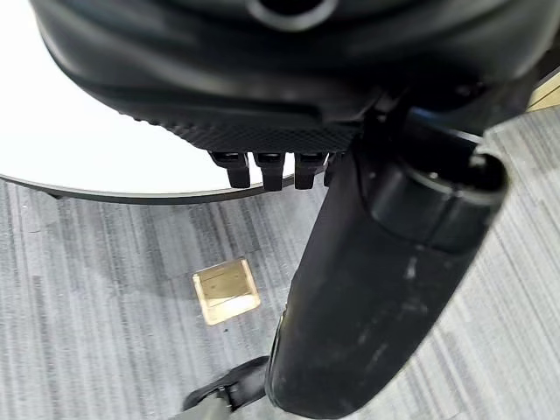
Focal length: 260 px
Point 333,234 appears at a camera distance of 63 mm.
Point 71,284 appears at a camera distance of 560 mm.
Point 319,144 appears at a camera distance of 80 mm.
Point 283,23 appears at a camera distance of 42 mm.
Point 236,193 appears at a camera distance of 264 mm.
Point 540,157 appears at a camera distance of 907 mm.
